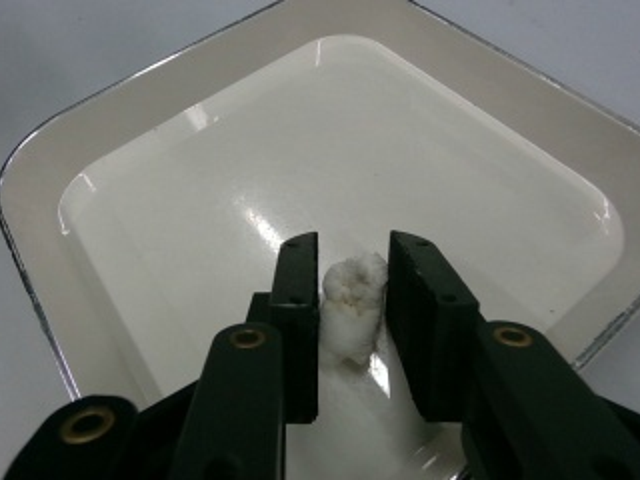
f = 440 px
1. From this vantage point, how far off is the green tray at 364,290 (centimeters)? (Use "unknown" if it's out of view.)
unknown
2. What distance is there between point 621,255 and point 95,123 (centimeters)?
The direct distance between point 621,255 and point 95,123 works out to 16.2 cm.
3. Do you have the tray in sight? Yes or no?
yes
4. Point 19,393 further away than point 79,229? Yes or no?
no
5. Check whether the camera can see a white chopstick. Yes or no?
no
